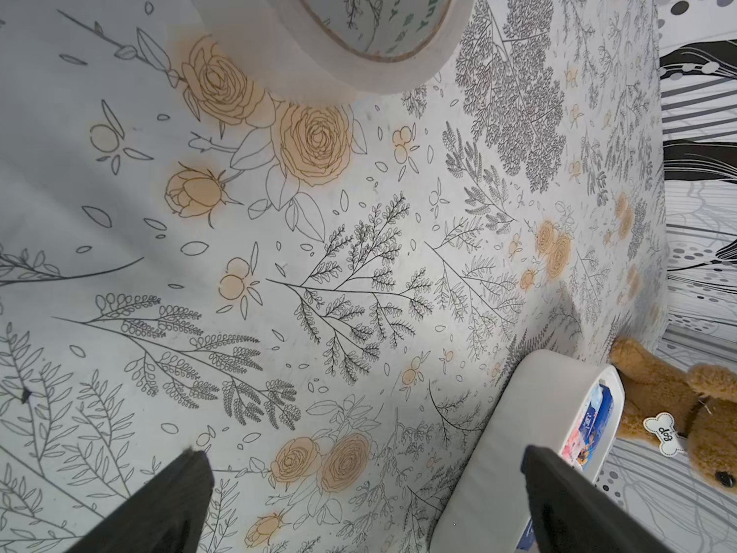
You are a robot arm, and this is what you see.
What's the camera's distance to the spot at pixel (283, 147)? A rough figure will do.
14 cm
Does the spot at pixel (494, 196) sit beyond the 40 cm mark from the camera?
No
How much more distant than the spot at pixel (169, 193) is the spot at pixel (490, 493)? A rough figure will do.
17 cm
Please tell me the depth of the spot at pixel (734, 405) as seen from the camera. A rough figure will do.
43 cm
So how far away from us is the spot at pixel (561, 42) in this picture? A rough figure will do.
25 cm
